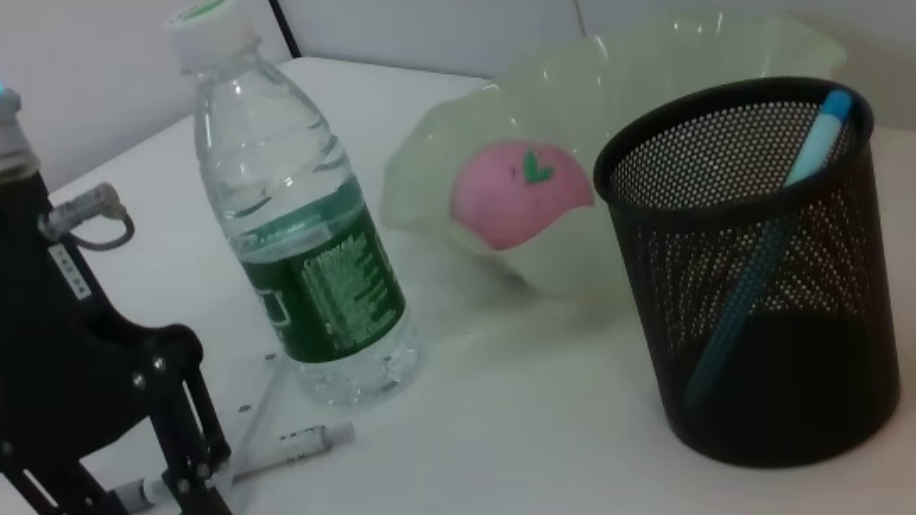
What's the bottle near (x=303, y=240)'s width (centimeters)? 5.8 cm
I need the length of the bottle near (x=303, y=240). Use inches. 7.0 in
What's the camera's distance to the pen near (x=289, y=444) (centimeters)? 43.6 cm
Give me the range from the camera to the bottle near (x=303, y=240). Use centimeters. 40.9 cm
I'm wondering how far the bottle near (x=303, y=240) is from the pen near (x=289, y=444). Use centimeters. 9.0 cm
